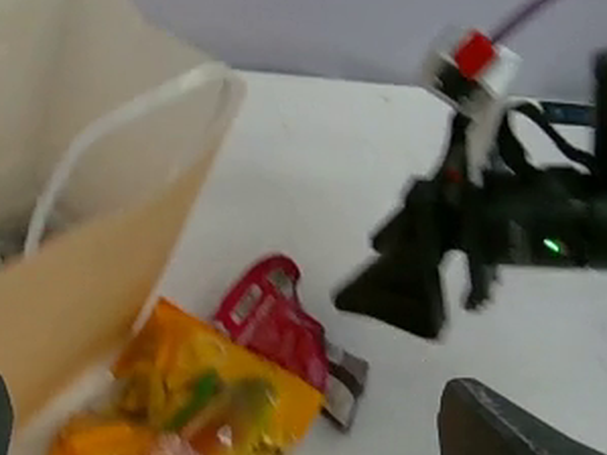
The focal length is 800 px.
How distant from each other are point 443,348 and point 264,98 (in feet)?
0.955

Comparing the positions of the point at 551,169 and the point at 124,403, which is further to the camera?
the point at 124,403

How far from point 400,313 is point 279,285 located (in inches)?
4.96

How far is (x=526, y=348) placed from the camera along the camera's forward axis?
0.724 meters

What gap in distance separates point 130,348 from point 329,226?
0.776 ft

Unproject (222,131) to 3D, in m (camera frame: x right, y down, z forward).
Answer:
(-0.037, -0.043, 0.367)

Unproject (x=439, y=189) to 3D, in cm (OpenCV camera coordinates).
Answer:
(7.3, -1.9, 44.3)

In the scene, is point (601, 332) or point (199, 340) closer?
point (199, 340)

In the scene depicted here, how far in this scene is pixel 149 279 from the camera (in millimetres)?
487

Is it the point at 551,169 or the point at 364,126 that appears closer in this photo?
the point at 551,169

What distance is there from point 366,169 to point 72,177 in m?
0.329

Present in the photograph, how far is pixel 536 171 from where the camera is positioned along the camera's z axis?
0.468 metres

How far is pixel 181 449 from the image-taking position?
1.506 feet

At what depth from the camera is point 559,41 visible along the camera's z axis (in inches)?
34.82

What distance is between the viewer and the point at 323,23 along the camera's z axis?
777 mm

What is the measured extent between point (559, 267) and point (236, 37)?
0.419 meters

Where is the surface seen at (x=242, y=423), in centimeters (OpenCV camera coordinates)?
(-3.8, 12.3, 48.9)

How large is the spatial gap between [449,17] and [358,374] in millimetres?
387

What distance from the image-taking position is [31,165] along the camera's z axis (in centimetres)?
51.8

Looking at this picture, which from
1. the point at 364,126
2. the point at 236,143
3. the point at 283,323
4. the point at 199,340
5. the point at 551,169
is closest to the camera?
the point at 551,169

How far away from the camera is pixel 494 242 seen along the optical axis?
1.520ft

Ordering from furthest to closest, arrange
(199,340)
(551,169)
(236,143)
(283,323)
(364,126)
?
(364,126) > (236,143) > (283,323) > (199,340) > (551,169)

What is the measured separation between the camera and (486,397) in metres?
0.129
